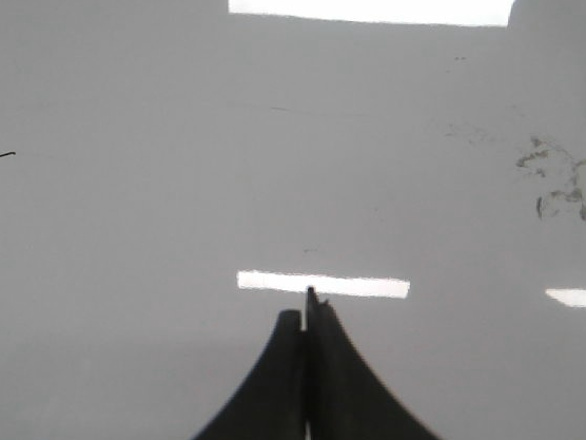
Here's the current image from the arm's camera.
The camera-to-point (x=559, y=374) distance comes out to 13.1 in.
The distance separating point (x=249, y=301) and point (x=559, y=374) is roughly 7.9 in.
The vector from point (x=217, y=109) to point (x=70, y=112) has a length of 4.0 in.
